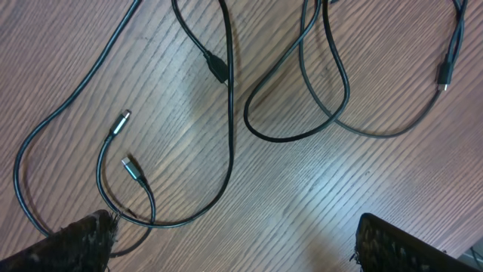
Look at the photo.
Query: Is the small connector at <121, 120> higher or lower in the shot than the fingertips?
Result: In the shot, the small connector at <121, 120> appears higher than the fingertips.
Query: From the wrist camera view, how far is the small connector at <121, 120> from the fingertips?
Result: The gap is 22.7 cm.
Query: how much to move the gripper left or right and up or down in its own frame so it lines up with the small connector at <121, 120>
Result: Shift 13.3 cm left and 2.8 cm down.
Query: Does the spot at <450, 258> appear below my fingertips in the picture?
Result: Yes.
